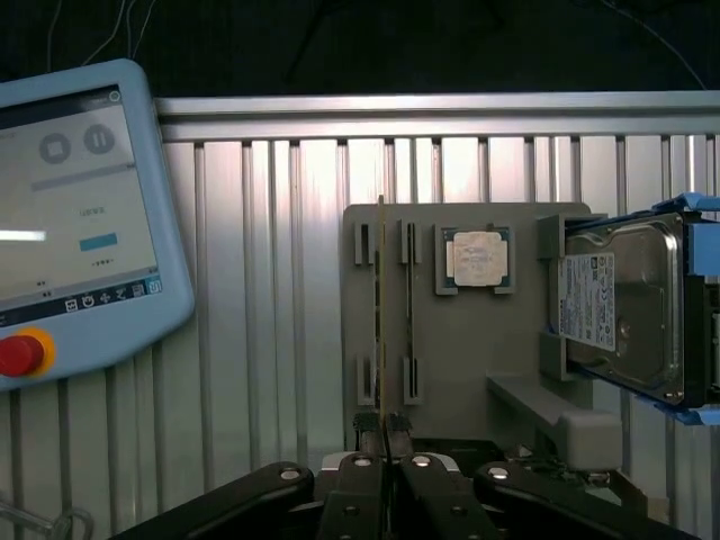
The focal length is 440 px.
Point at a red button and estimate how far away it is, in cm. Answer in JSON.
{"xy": [19, 356], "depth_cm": 30.7}
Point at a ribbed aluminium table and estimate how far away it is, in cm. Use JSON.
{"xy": [271, 282], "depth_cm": 36.9}
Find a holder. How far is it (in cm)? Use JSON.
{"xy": [473, 360], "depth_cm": 36.5}
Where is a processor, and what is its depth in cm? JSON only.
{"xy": [475, 259], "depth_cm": 35.2}
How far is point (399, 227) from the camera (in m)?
0.363
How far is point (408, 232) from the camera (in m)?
0.344
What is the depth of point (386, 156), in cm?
37.6
